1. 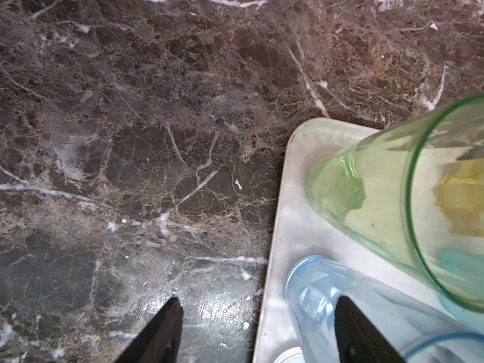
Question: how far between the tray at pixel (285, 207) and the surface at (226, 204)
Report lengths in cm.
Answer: 5.6 cm.

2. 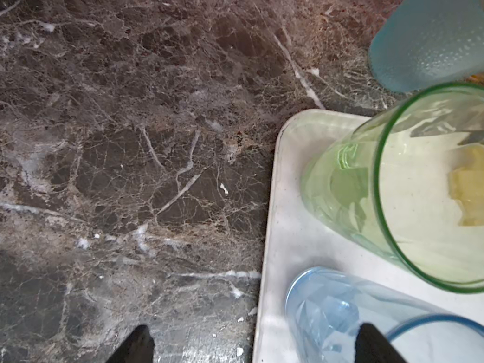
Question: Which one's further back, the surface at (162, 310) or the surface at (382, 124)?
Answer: The surface at (162, 310).

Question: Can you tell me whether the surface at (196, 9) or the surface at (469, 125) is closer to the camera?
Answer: The surface at (469, 125).

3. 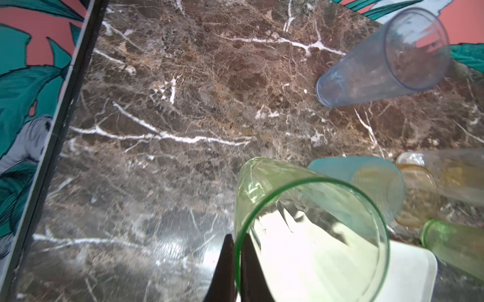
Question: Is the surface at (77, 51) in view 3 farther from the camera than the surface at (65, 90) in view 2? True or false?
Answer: True.

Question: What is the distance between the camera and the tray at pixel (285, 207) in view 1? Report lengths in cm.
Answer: 22.5 cm.

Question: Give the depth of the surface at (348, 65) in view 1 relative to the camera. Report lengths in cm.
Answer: 23.3 cm.

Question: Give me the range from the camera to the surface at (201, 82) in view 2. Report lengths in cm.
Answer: 26.3 cm.

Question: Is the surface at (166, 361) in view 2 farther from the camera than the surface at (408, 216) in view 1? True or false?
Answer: True.

